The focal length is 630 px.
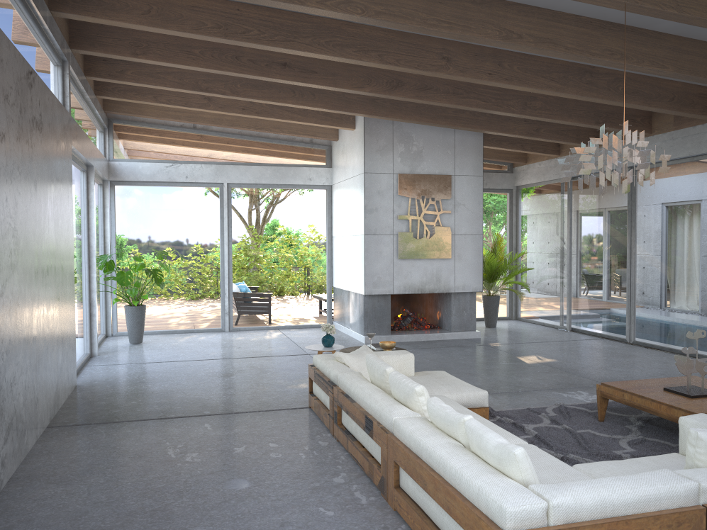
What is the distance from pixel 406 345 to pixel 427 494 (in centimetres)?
649

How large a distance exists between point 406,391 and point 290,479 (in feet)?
3.25

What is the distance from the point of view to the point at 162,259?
10907 millimetres

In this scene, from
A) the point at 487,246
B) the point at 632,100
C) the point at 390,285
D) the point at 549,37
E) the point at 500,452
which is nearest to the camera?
the point at 500,452

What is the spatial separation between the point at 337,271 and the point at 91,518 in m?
8.14

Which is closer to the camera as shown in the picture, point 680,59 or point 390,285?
point 680,59

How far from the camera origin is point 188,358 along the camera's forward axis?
8.69m

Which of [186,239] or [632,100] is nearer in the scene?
[632,100]

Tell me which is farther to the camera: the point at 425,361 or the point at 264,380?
the point at 425,361

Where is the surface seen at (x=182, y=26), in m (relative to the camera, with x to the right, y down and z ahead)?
(-1.68, -2.34, 6.19)

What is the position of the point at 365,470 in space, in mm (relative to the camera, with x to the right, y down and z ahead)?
(81, 1387, 4227)

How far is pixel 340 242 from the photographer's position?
11.3 m

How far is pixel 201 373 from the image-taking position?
768 cm

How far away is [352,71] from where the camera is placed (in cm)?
786

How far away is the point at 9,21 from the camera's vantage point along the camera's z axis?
4.77 metres

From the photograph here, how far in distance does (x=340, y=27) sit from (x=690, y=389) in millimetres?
4771

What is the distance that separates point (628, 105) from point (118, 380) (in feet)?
22.6

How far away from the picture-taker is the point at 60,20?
21.3ft

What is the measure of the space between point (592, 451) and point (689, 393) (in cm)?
100

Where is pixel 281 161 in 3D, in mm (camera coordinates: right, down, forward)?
(-1334, -1915, 11604)

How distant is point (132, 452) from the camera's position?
4.73m

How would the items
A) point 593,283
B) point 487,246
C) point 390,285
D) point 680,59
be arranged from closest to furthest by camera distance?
point 680,59
point 390,285
point 593,283
point 487,246

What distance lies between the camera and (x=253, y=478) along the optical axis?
4.19m
